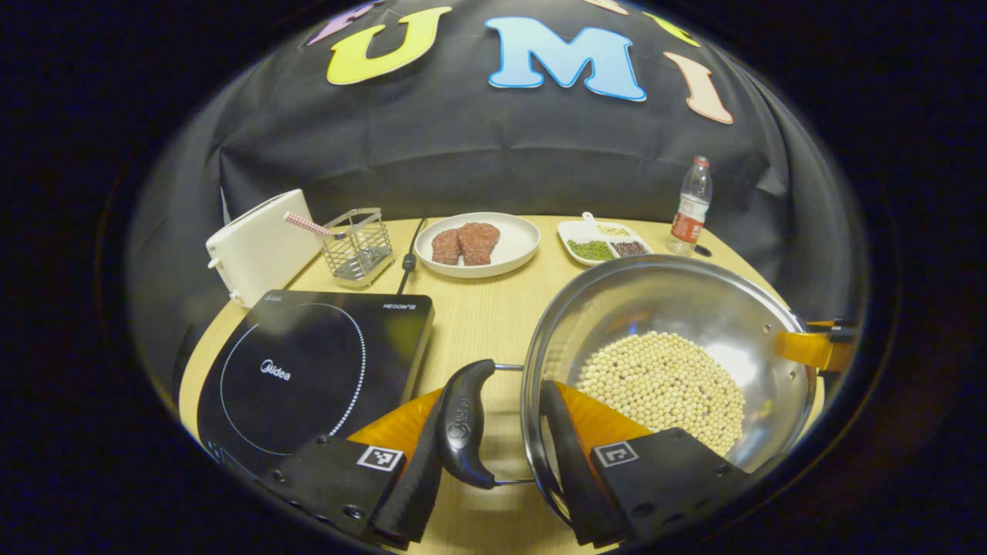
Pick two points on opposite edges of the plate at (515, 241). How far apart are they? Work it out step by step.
Actual size ≈ 22.1 cm
Edge pixels: (415, 245), (537, 245)
Size in the image = 537 − 415 = 122 px
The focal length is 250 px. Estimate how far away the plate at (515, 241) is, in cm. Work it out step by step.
Depth = focal length × actual size ÷ size in the image = 250 × 22.1 ÷ 122 = 45.3 cm
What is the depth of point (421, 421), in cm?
9.7
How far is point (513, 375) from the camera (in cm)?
23.3
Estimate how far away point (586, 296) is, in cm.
18.8
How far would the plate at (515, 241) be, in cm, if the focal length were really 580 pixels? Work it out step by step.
Depth = focal length × actual size ÷ size in the image = 580 × 22.1 ÷ 122 = 105.1 cm
